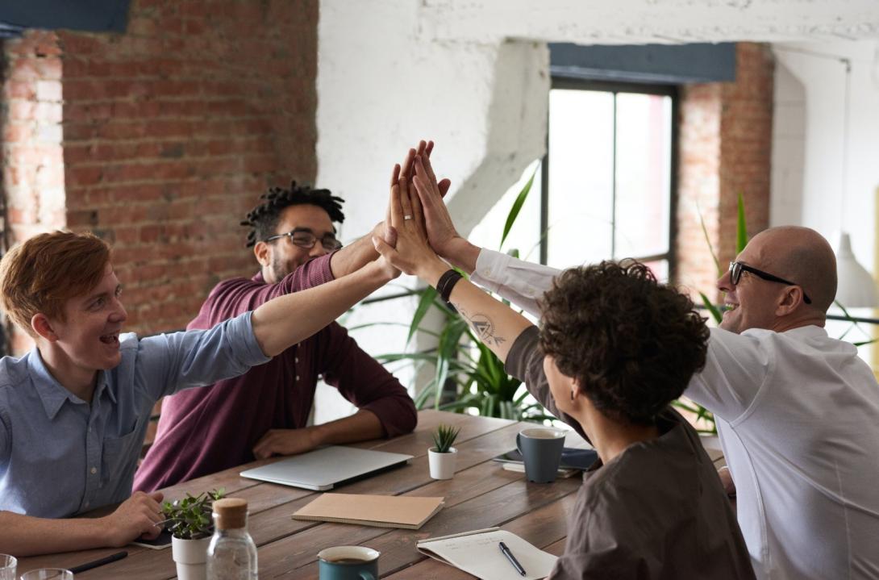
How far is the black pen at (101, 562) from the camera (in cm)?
176.1
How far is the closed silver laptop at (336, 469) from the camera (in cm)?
230.3
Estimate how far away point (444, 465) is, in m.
2.26
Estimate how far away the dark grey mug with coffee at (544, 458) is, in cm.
224.8
